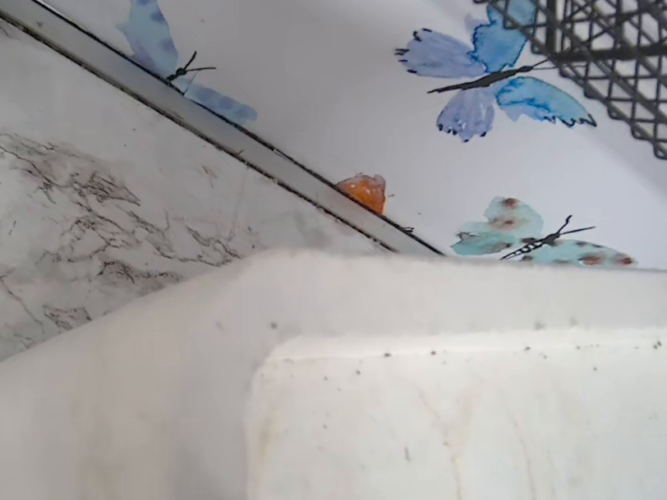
Q1. The surface at (507, 236) and the surface at (144, 249): which one is nearer to the camera?
A1. the surface at (144, 249)

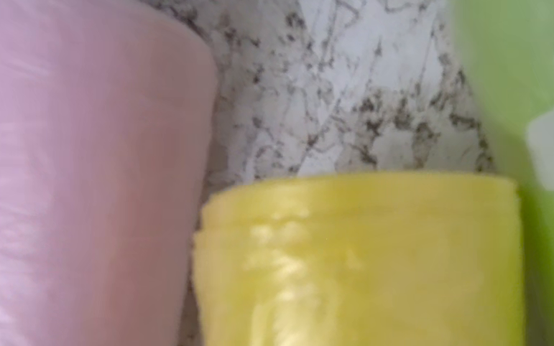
Q2. The surface at (46, 17) and the surface at (292, 6): which one is nearer to the camera?
A2. the surface at (46, 17)

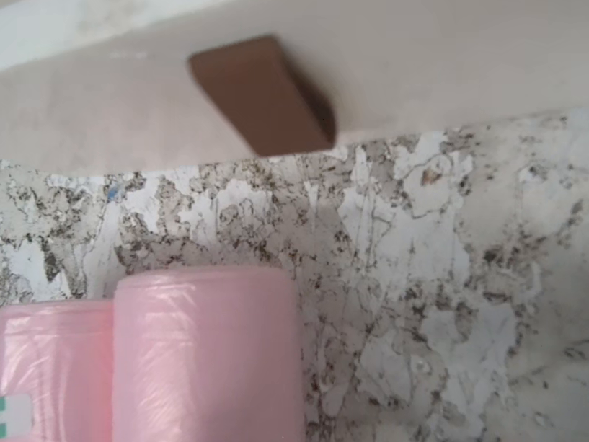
Q3. The surface at (448, 430) and the surface at (332, 177): which one is nearer to the camera?
A3. the surface at (448, 430)

